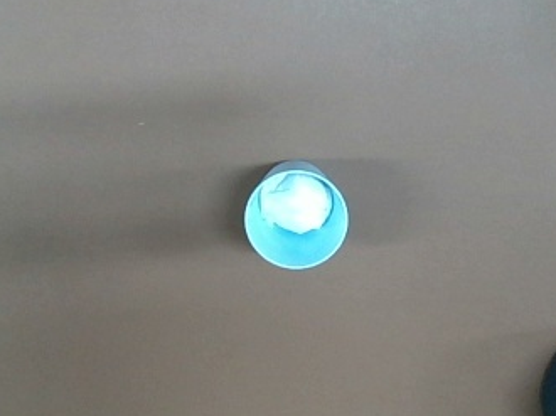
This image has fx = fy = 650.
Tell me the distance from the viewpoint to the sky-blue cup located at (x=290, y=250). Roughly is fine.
Roughly 53 cm from the viewpoint.

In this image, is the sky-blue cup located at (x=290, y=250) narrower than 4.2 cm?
no

